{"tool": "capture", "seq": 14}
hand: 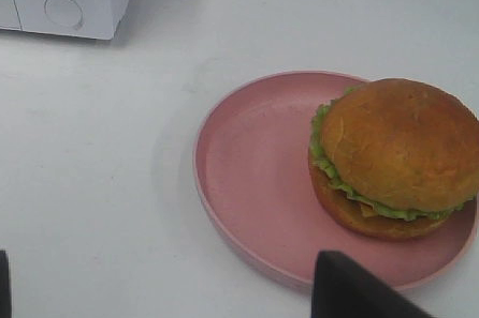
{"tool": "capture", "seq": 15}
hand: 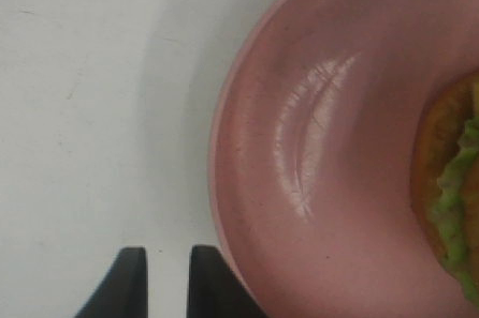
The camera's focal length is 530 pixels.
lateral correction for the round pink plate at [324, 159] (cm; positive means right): 7.9
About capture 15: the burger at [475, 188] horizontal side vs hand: right
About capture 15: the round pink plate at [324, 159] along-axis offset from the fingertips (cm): 13.4
